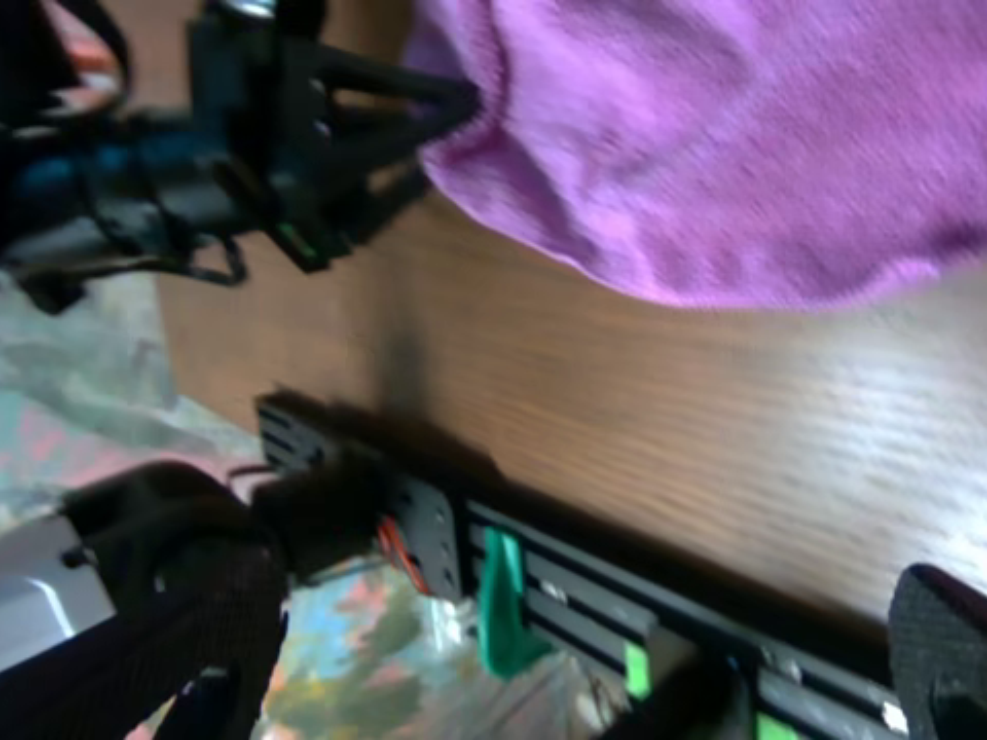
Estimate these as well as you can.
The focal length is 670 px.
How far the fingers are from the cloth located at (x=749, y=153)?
The cloth located at (x=749, y=153) is located 16.5 centimeters from the end effector's fingertips.

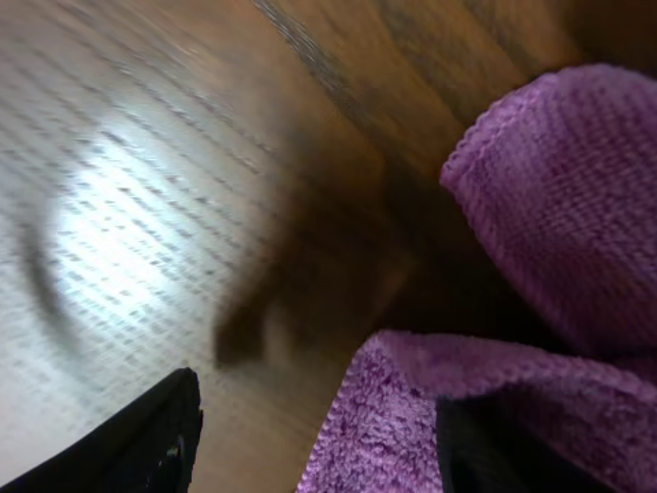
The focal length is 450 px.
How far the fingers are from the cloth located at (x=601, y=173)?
The cloth located at (x=601, y=173) is located 7.2 centimeters from the end effector's fingertips.

